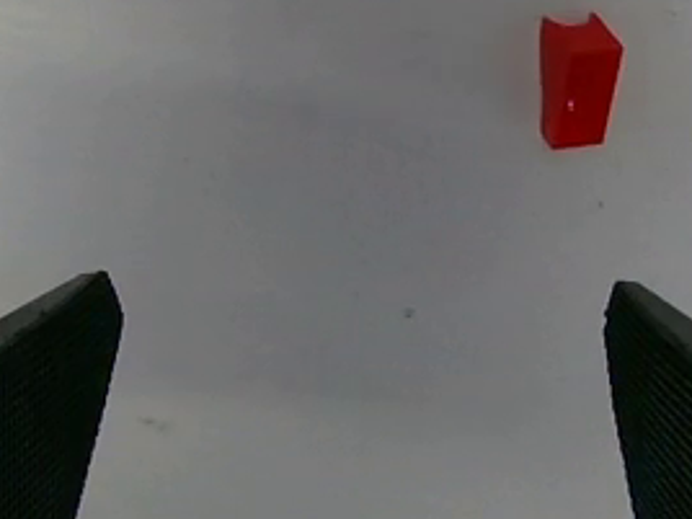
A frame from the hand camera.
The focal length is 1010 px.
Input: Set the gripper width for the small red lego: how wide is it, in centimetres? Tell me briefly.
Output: The real width of the small red lego is roughly 2.0 cm.
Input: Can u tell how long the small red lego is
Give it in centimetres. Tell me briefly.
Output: Tip to tip, the small red lego measures about 3.3 cm.
